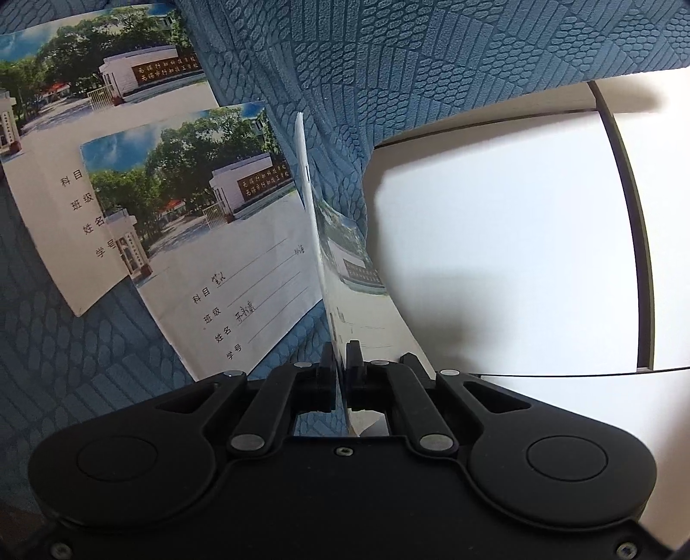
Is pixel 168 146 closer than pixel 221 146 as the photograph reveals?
Yes

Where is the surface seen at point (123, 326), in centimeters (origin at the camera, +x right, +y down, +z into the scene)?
(-13.3, 3.2, 15.7)

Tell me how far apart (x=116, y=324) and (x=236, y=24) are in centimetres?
24.7

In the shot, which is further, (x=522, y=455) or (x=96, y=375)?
(x=96, y=375)

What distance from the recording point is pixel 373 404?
3.92 inches

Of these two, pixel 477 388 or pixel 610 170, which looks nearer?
pixel 477 388

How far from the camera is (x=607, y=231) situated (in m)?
0.325

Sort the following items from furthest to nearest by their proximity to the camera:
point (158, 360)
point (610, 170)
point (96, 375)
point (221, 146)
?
point (610, 170)
point (221, 146)
point (158, 360)
point (96, 375)

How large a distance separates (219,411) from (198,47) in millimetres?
264

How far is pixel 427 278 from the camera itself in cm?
46.4

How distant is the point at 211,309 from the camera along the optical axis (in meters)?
0.214

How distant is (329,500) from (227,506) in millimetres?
18

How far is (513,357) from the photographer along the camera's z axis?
14.50 inches

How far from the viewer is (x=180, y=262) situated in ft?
0.642

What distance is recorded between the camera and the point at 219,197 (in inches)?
8.77

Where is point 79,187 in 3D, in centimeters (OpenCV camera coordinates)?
(-15.5, -5.0, 13.4)

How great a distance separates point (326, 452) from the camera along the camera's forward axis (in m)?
0.058

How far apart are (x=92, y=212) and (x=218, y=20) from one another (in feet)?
0.612

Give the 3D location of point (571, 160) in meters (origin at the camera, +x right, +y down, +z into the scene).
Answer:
(0.304, -0.151, 0.330)

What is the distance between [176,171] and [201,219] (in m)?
0.040

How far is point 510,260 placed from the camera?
0.400 m

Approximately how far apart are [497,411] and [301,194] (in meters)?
0.263

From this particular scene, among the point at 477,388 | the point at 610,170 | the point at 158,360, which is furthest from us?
the point at 610,170
